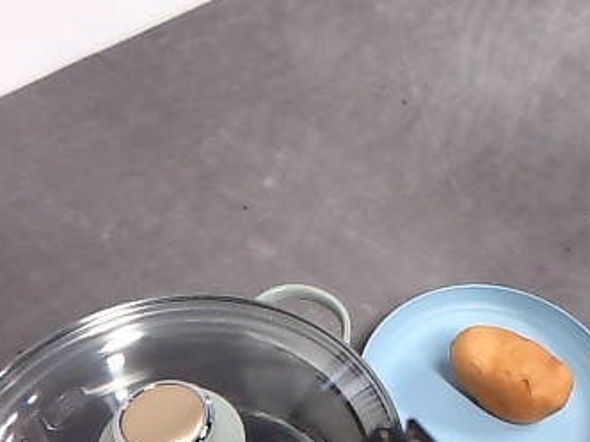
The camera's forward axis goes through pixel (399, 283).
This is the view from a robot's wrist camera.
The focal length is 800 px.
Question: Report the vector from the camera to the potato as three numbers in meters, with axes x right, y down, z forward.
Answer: (0.077, 0.064, 0.583)

